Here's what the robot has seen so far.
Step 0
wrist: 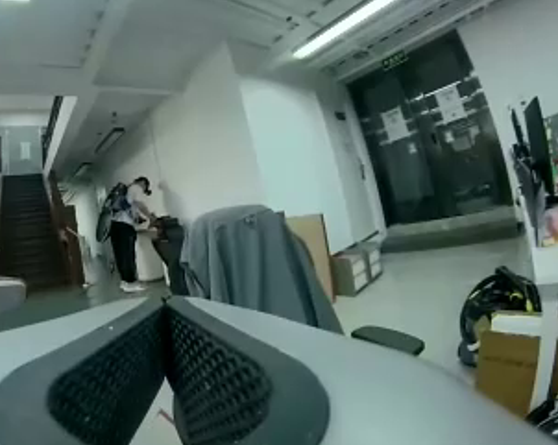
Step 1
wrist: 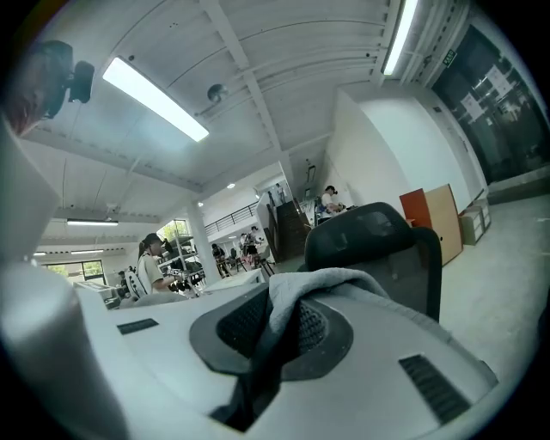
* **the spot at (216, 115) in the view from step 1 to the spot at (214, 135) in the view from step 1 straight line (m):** 0.37
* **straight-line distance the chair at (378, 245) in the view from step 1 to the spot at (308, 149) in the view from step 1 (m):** 3.42
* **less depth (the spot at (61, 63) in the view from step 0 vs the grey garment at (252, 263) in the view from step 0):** grey garment at (252, 263) in the view from step 0
